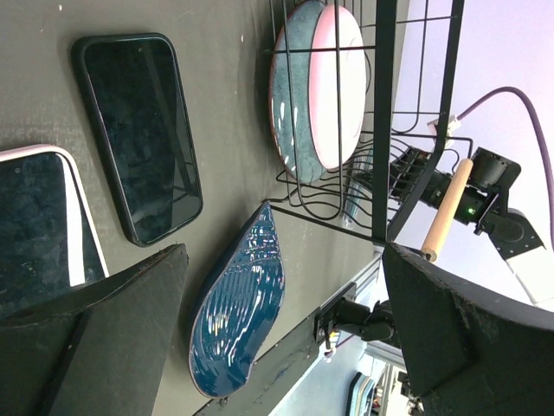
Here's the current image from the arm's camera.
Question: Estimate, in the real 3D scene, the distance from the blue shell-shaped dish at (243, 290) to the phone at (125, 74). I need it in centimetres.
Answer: 24.3

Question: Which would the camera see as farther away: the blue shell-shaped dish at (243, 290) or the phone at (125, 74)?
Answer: blue shell-shaped dish

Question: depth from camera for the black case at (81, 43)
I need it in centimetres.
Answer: 19.9

